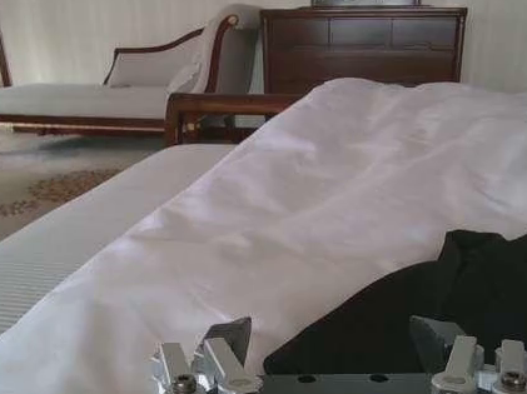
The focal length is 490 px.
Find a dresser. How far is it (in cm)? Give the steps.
Position in the image: (388, 44)
Opposite edges: (264, 52), (463, 41)
Apparent size = sqrt((463 - 264)^2 + (52 - 41)^2) = 199 px
Actual size ≈ 114.3 cm
Depth = focal length * actual size / apparent size = 490 * 114.3 / 199 = 281.4 cm
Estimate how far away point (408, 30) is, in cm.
277.3
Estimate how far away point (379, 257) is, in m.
0.370
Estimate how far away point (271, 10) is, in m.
2.864
